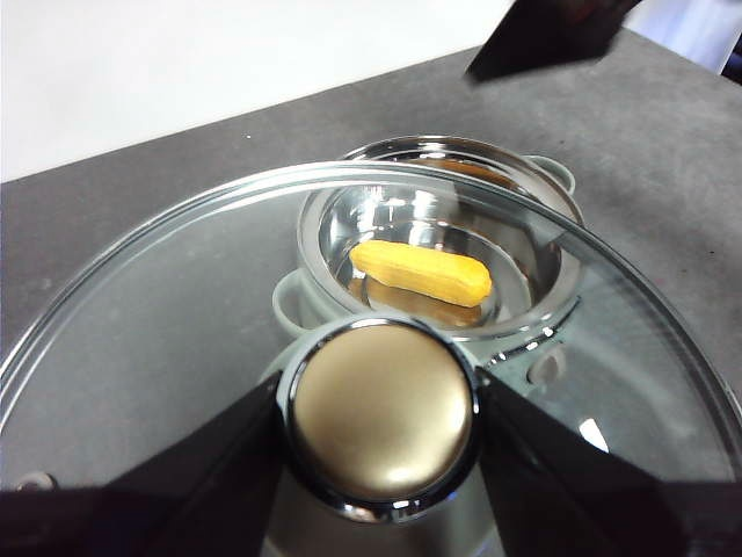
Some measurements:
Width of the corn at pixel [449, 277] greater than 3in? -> No.
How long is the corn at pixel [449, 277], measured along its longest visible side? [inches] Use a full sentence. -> The estimate for the length of the corn at pixel [449, 277] is 5.2in.
